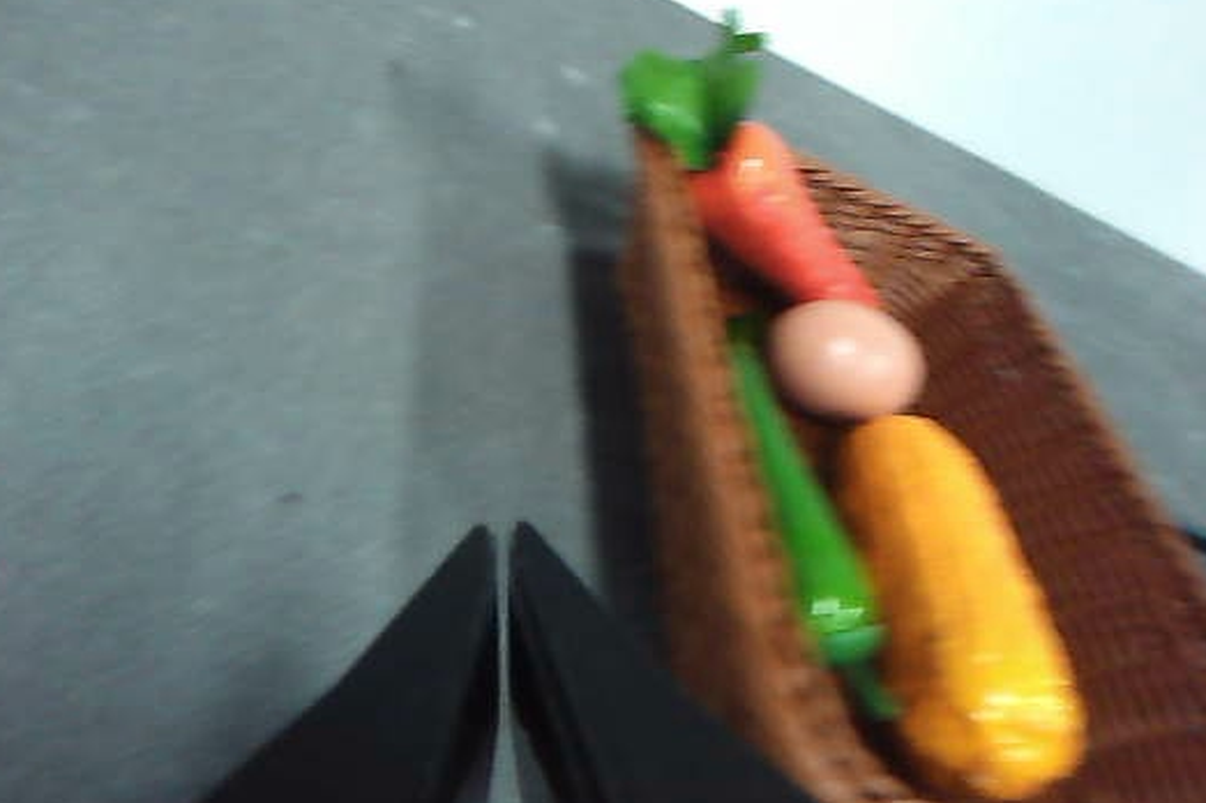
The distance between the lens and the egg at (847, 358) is 37.3 cm.
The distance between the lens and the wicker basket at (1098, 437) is 38.3 cm.
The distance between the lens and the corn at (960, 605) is 28.1 cm.
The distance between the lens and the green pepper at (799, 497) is 30.2 cm.
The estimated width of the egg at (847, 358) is 5.6 cm.
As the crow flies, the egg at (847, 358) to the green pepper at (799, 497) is 8.8 cm.
